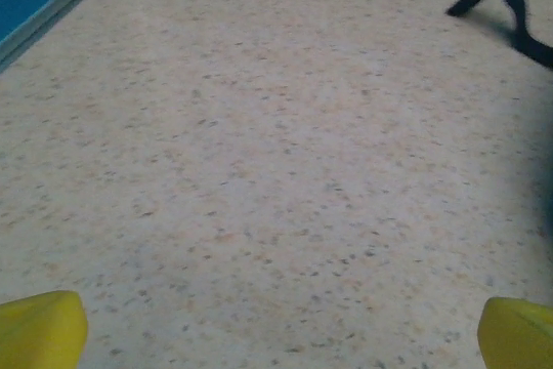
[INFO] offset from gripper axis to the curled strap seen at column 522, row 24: 17.1 centimeters to the right, 3.9 centimeters up.
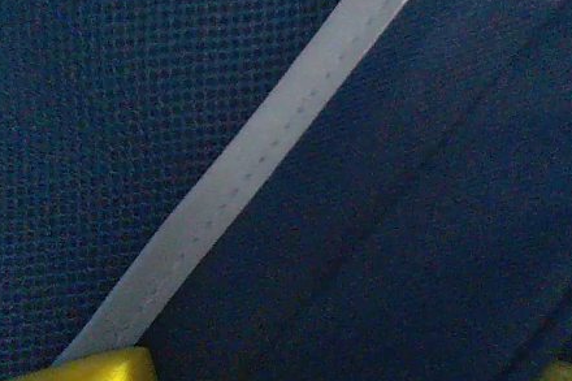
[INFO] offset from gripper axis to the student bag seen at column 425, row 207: 1.7 centimeters to the right, 3.0 centimeters up.
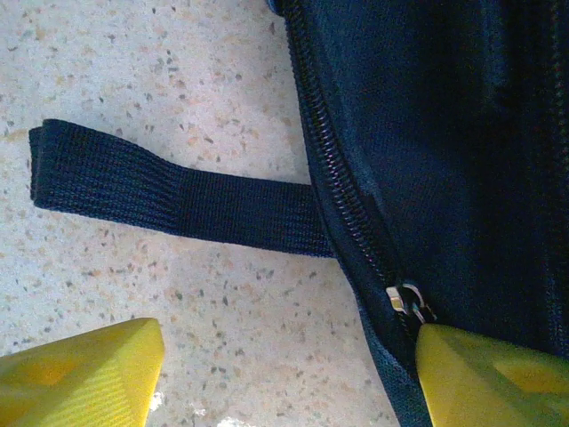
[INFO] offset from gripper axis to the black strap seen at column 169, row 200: 4.3 centimeters to the left, 2.1 centimeters up.
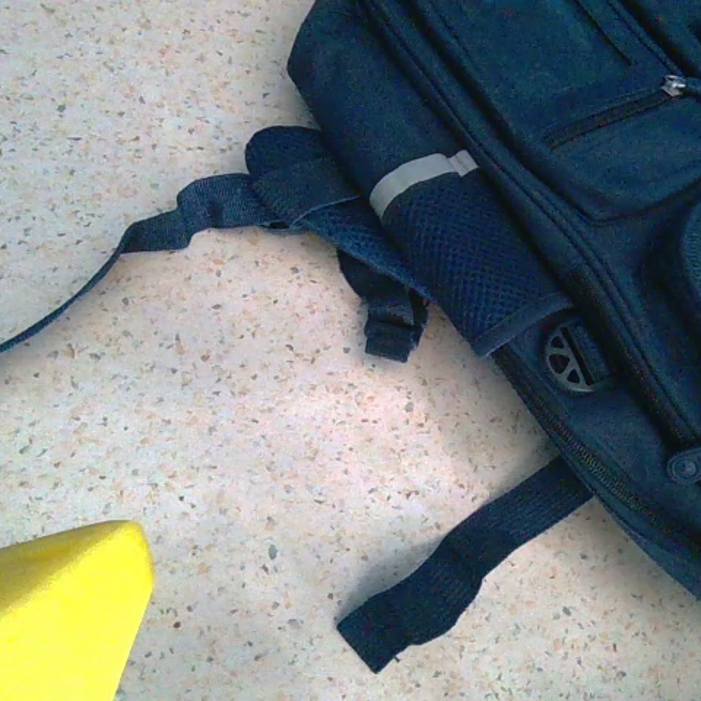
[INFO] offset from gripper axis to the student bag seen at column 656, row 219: 9.9 centimeters to the right, 1.0 centimeters up.
